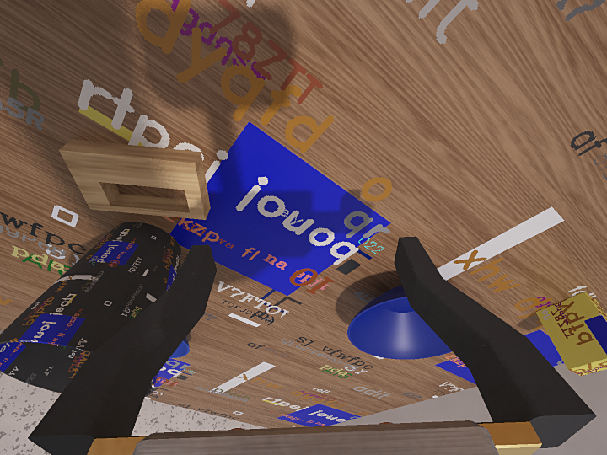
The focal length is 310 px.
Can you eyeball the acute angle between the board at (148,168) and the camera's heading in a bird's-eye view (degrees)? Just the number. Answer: 88
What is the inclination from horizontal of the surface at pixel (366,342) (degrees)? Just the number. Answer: 51
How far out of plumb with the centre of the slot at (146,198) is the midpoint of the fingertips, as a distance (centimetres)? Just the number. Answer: 11.5
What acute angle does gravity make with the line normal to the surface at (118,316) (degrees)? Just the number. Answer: 81
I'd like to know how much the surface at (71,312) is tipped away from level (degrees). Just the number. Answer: 81
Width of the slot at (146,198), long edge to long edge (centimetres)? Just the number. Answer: 2.1
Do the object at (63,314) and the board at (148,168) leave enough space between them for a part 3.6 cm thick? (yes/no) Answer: no
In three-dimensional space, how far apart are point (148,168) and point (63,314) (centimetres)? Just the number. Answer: 9.8
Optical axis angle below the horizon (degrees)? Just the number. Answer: 46
